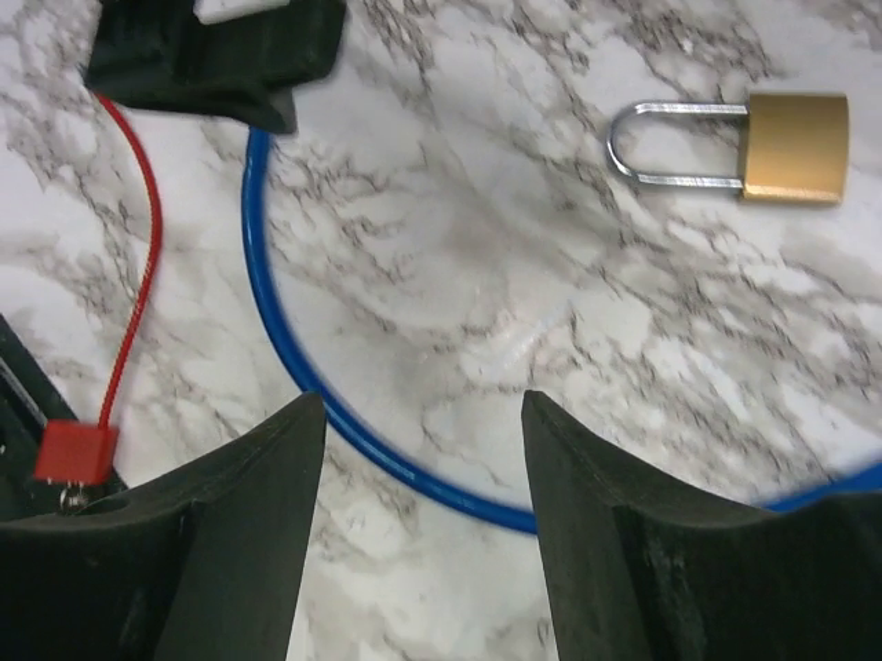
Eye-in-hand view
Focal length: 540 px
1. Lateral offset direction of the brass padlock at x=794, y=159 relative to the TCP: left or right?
right
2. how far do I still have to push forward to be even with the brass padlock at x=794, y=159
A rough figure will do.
0.15 m
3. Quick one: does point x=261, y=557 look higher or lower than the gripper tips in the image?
lower
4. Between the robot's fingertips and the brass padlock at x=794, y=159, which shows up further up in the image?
the brass padlock at x=794, y=159
